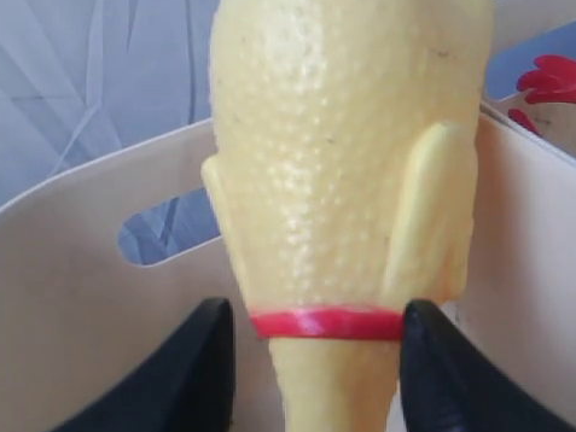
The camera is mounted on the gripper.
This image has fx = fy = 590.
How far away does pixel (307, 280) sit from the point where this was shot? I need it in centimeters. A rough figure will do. 16 centimeters.
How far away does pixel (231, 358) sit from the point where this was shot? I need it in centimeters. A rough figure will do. 12 centimeters.
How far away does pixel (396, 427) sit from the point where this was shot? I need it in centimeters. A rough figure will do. 27 centimeters.
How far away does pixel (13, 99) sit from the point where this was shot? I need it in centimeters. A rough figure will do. 42 centimeters.
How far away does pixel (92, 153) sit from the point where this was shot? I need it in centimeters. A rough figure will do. 46 centimeters.
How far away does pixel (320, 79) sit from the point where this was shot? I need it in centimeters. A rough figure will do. 15 centimeters.
